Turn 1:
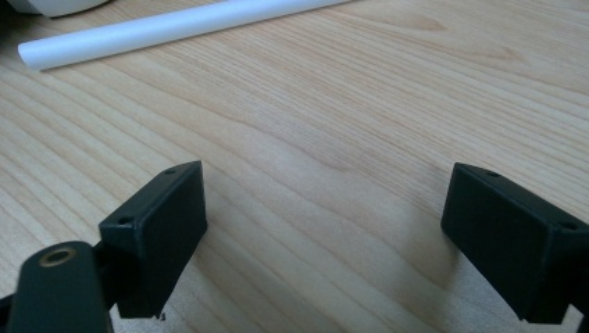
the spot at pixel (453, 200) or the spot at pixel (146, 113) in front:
the spot at pixel (453, 200)
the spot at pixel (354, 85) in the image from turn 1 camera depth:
5.1 inches
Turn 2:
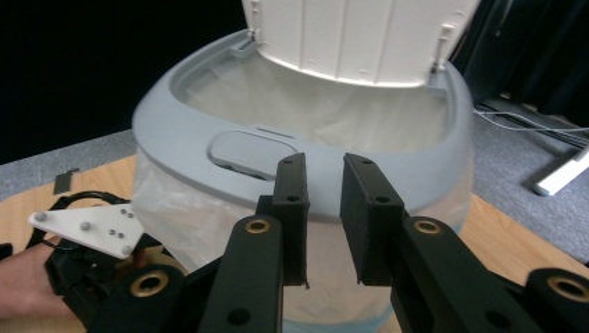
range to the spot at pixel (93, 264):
10.3 inches
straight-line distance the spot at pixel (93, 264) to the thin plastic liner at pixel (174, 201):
7.1 inches
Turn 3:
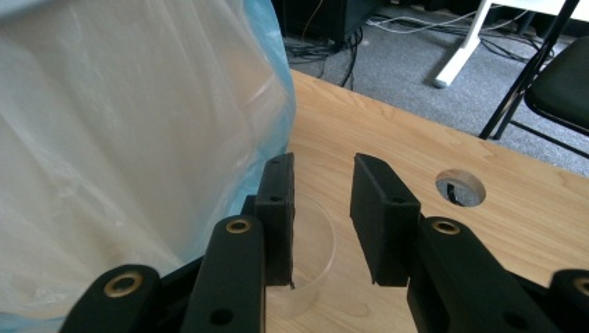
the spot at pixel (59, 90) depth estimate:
2.8 inches
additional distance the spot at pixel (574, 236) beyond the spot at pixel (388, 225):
7.9 inches
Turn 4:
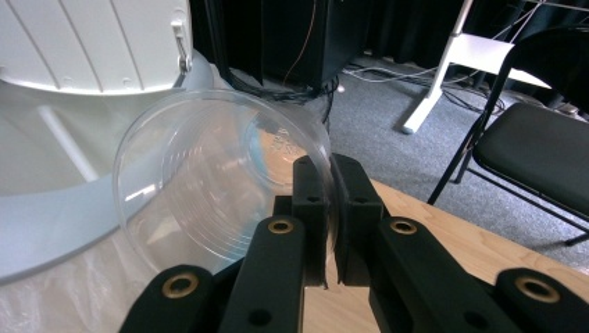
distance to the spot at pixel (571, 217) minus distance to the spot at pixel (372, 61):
-37.6 inches
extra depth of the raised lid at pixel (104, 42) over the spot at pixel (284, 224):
5.3 inches
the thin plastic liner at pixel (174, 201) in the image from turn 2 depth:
5.7 inches
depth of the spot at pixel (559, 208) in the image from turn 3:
11.7 inches
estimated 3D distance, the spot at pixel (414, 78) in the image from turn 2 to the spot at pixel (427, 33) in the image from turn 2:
1.3 inches
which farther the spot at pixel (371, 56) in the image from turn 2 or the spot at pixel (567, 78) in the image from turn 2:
the spot at pixel (567, 78) in the image from turn 2
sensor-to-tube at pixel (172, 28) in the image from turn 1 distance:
5.4 inches
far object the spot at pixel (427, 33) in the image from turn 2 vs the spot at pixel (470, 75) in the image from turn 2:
the spot at pixel (470, 75) in the image from turn 2
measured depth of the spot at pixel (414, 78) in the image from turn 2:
9.0 inches
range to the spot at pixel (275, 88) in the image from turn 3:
6.4 inches
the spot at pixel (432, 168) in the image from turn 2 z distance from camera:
5.2 inches
